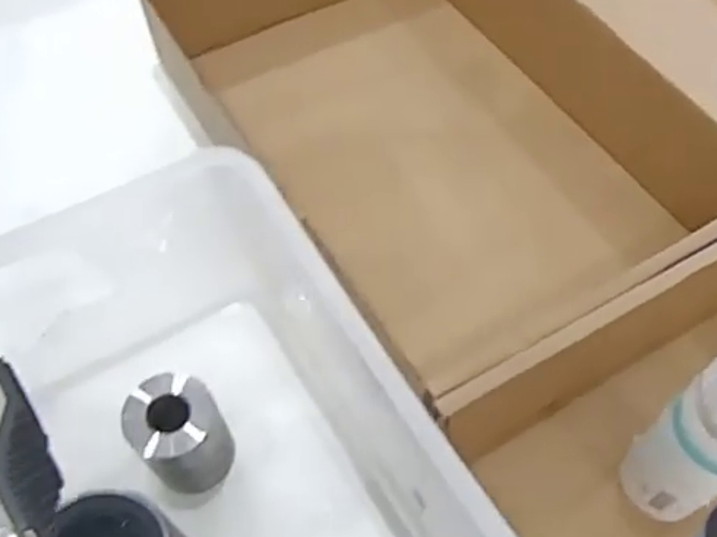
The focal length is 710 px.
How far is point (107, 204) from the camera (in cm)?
28.3
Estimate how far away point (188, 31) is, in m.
0.45
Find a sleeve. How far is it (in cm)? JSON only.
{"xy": [177, 442], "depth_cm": 28.0}
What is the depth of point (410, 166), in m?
0.42
